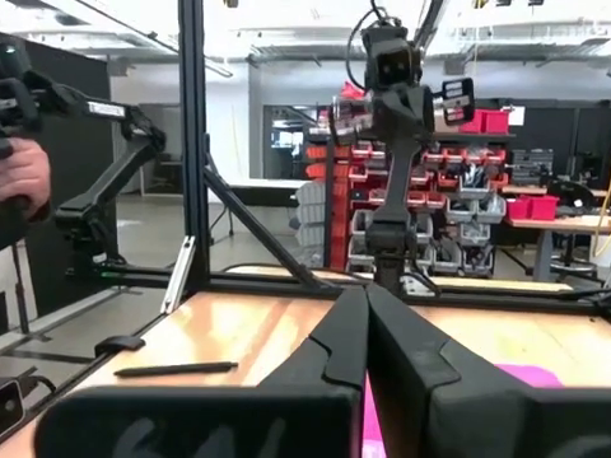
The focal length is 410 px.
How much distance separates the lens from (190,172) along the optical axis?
29.36 inches

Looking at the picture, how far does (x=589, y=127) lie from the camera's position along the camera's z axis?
361.0cm

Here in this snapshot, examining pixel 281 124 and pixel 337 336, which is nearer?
pixel 337 336

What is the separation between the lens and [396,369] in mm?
73

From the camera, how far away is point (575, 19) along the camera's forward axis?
3.913 m

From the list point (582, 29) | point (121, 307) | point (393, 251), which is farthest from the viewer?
point (582, 29)

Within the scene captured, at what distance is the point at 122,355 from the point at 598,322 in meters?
0.722

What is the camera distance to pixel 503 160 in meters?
2.123

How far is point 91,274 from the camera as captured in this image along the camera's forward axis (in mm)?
839

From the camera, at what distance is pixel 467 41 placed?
4366mm

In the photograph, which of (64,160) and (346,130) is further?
(64,160)

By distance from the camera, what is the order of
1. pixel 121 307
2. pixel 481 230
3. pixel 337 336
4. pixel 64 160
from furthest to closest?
1. pixel 121 307
2. pixel 64 160
3. pixel 481 230
4. pixel 337 336

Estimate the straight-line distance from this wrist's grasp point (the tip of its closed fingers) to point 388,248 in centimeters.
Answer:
62.7

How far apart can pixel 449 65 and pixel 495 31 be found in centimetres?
55.3

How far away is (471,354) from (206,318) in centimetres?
64.0

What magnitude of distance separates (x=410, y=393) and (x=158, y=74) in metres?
5.291

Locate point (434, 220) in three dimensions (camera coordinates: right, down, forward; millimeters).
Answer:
(726, -46, 2286)

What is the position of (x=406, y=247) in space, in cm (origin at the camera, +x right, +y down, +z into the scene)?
(17.9, 3.3, 72.3)

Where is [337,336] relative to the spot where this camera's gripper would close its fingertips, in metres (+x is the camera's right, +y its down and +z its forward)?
(-0.009, 0.000, -0.034)

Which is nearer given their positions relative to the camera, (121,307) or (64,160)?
(64,160)

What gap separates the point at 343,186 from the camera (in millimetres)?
2663

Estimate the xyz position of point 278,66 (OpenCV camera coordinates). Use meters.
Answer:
(-0.320, -1.922, 4.901)

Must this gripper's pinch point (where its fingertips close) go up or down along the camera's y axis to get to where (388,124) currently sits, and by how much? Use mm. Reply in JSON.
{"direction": "up", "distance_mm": 145}

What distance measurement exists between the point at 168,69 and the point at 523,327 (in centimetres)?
492.6

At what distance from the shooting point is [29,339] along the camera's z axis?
2.457m

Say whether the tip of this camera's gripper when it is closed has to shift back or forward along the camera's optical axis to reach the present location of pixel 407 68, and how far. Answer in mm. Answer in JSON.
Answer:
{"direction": "forward", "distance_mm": 403}

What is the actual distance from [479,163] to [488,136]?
0.468 ft
